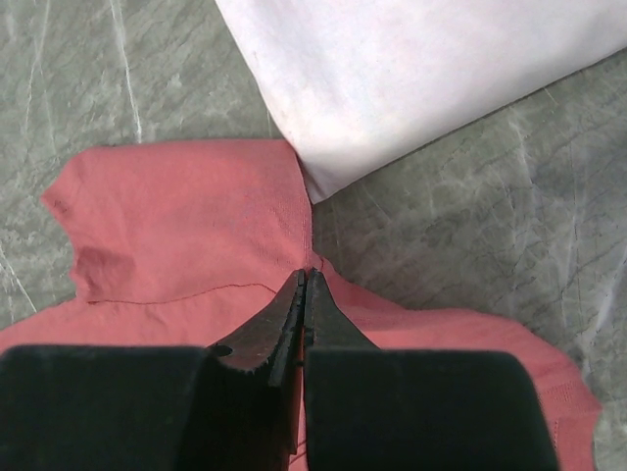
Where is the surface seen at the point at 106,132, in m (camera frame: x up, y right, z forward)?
(0.069, -0.147, 0.262)

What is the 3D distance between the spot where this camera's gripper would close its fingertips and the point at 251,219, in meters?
0.07

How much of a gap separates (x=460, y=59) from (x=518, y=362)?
166 mm

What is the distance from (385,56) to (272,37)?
57mm

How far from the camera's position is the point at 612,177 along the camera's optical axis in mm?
180

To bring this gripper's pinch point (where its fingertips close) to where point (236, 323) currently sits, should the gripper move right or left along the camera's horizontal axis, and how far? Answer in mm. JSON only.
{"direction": "left", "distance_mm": 49}

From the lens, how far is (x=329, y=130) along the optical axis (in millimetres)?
188

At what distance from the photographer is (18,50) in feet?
0.90

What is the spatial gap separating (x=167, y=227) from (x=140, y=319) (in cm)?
7.9

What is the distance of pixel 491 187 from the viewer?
0.20 m

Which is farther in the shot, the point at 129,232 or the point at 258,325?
the point at 129,232

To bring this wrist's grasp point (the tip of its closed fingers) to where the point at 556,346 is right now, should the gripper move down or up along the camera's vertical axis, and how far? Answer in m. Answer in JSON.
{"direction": "down", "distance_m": 0.040}

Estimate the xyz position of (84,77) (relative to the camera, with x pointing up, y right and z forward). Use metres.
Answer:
(0.107, -0.162, 0.262)

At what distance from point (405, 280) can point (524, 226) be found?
67mm

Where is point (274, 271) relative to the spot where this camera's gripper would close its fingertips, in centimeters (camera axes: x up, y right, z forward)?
(-0.3, -2.0, 6.4)

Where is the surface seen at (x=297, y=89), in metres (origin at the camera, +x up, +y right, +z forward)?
(0.070, -0.012, 0.188)

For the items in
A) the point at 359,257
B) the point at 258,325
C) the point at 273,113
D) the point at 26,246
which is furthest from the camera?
the point at 26,246

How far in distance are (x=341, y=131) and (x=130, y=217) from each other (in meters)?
0.15

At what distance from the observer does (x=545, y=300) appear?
0.20 m

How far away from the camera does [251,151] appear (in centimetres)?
20.9

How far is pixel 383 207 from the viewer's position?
21.3 centimetres

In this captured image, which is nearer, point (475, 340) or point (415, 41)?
point (415, 41)

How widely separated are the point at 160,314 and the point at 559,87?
0.27 metres

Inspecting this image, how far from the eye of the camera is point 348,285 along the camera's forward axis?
0.21 m

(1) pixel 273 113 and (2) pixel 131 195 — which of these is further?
(2) pixel 131 195

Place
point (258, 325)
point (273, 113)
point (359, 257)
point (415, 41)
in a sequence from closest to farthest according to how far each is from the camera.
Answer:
1. point (258, 325)
2. point (415, 41)
3. point (273, 113)
4. point (359, 257)

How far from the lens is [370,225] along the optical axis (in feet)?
0.71
